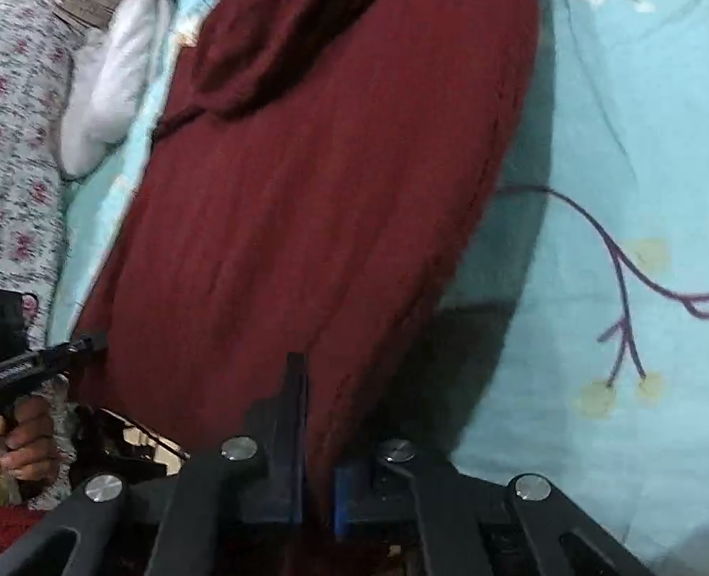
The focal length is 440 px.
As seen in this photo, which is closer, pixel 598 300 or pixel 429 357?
pixel 598 300

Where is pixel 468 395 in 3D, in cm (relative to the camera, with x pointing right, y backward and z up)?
(3.4, -12.2, -3.2)

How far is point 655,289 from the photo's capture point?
91 millimetres

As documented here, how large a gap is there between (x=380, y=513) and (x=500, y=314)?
0.07m

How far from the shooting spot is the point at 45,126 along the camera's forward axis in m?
0.67

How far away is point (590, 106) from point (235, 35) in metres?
0.27

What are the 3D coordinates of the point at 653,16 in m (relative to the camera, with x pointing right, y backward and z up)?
(0.096, -0.092, 0.080)

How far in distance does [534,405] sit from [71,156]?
2.941ft

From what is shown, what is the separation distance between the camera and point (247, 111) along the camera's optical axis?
29.8 cm

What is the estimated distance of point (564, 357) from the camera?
105 mm

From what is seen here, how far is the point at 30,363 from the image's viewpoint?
30.4cm

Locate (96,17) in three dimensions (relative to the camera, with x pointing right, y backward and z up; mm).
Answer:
(-578, -725, 611)

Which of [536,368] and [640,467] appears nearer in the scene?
[640,467]

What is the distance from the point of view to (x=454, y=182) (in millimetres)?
119

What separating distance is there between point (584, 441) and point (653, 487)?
0.02 metres

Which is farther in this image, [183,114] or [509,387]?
[183,114]

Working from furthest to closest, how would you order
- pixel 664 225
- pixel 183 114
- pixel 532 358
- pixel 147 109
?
pixel 147 109
pixel 183 114
pixel 532 358
pixel 664 225

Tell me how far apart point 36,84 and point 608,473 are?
1.00 m

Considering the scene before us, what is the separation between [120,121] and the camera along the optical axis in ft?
2.03

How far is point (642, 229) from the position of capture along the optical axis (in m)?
0.10

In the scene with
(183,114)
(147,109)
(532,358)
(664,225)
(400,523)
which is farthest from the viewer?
(147,109)

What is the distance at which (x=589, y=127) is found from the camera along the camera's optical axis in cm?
10.9
